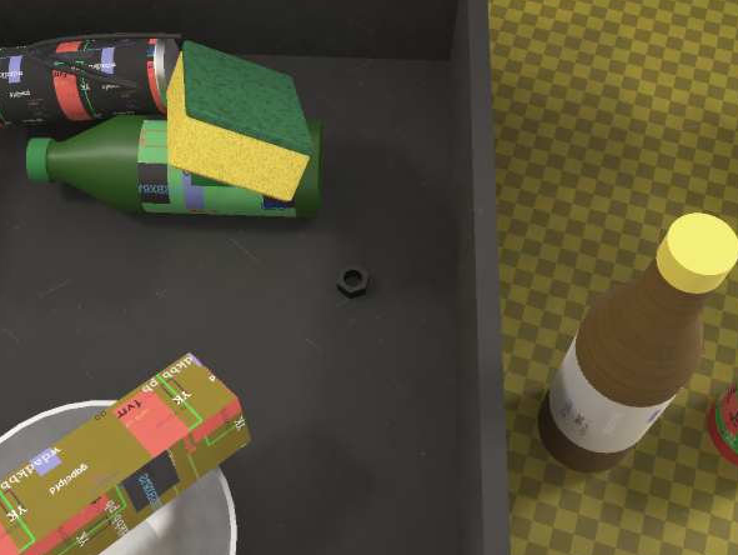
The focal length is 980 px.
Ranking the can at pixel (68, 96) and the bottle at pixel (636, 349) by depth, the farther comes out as the can.
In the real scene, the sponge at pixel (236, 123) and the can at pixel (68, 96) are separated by 7.3 inches, point to point.
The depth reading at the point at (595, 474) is 23.8 inches.
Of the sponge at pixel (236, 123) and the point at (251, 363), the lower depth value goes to the sponge at pixel (236, 123).
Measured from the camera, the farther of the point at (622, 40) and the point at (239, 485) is the point at (622, 40).
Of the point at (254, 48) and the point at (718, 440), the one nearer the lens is the point at (718, 440).
